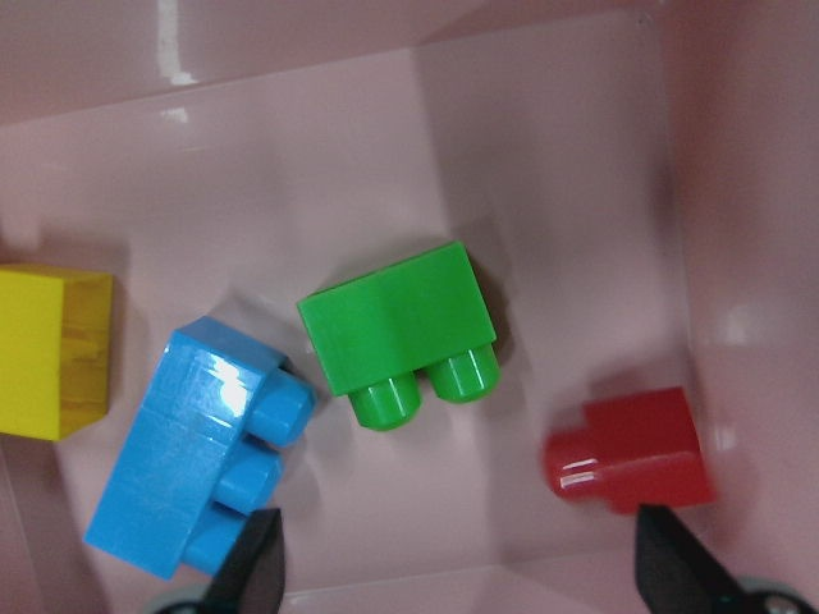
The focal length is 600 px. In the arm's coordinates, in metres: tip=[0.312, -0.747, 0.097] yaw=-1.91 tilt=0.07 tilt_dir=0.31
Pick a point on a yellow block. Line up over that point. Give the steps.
Yellow block: at (55, 310)
Spot straight below the gripper: (449, 429)
Gap right in the picture ~ -0.146 m
Gap up in the picture ~ 0.057 m
Picture right, in the arm's axes = (cos(yaw), sin(yaw)) = (cos(-1.91), sin(-1.91)) = (-0.333, -0.943)
Picture up, in the arm's axes = (-sin(yaw), cos(yaw)) = (0.943, -0.333)
Move = gap right * picture right + gap up * picture up = -0.146 * (-0.333, -0.943) + 0.057 * (0.943, -0.333) = (0.102, 0.119) m
New position = tip + move = (0.312, -0.747) + (0.102, 0.119) = (0.414, -0.628) m
Distance to move = sqrt(0.102**2 + 0.119**2) = 0.157 m
Lined up before the move (within 0.02 m)? 0.157 >= 0.02, so no
